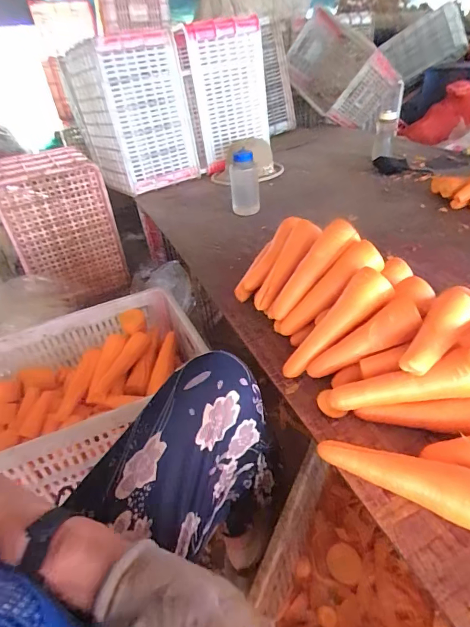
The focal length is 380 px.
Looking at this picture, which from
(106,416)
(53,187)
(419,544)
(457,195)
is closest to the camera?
(419,544)

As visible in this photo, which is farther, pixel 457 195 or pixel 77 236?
pixel 77 236

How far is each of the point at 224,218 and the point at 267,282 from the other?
49.4 cm

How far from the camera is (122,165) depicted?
1.348m

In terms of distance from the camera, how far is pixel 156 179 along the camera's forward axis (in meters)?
1.400

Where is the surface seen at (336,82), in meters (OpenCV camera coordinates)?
(0.561, -1.276, 2.089)

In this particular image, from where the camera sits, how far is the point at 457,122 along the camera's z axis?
205.2 cm

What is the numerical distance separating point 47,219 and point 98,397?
2.343 ft

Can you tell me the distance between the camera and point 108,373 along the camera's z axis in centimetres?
87.9

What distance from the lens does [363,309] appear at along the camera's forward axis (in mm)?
562

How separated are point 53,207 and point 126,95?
1.425 ft

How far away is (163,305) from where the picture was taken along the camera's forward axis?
3.080 feet

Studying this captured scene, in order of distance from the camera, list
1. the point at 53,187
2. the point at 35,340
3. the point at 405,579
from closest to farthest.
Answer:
1. the point at 405,579
2. the point at 35,340
3. the point at 53,187

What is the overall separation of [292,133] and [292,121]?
0.052 meters

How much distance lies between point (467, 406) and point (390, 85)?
5.755 ft

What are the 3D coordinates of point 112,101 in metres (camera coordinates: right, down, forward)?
(-0.394, -0.678, 1.211)

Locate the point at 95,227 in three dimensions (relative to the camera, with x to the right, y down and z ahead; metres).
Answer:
(-0.487, -0.300, 1.327)

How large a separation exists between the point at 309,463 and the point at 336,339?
0.609ft

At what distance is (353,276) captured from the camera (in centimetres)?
58.6

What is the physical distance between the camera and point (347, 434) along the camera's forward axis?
51.1cm

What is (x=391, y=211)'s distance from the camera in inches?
41.43

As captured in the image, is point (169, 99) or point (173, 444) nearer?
point (173, 444)

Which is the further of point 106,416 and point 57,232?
point 57,232
